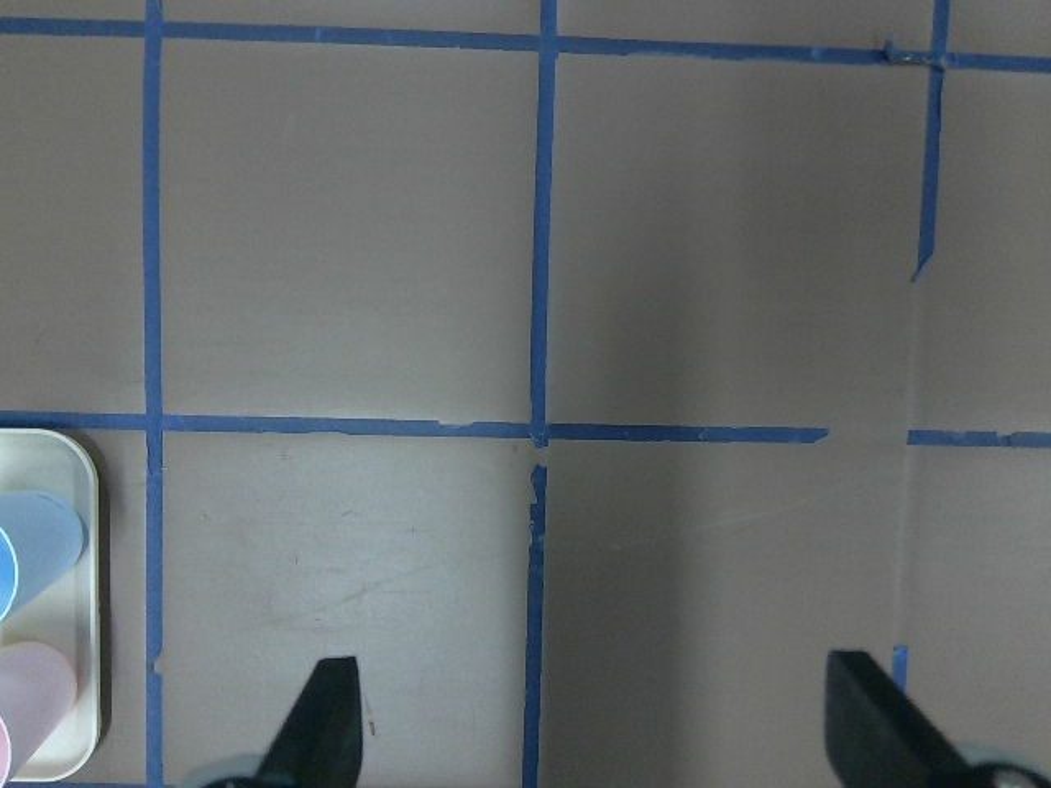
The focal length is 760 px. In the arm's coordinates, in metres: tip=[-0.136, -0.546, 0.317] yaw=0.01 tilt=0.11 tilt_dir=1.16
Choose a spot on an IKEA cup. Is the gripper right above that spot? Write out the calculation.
IKEA cup: pixel (41, 529)
Spot straight below the gripper: (533, 479)
Offset right in the image ≈ -0.275 m
Offset up in the image ≈ -0.012 m
Image right, in the arm's axes = (cos(yaw), sin(yaw)) = (cos(0.01), sin(0.01)) = (1.000, 0.010)
Image up, in the arm's axes = (-sin(yaw), cos(yaw)) = (-0.010, 1.000)
Move = offset right × image right + offset up × image up = -0.275 × (1.000, 0.010) + (-0.012) × (-0.010, 1.000) = (-0.275, -0.015) m
Goal = tip + move = (-0.136, -0.546) + (-0.275, -0.015) = (-0.411, -0.561) m
Length of the move = √((-0.275)² + (-0.015)²) = 0.275 m
Lined up (within 0.02 m)? 0.275 ≥ 0.02, so no
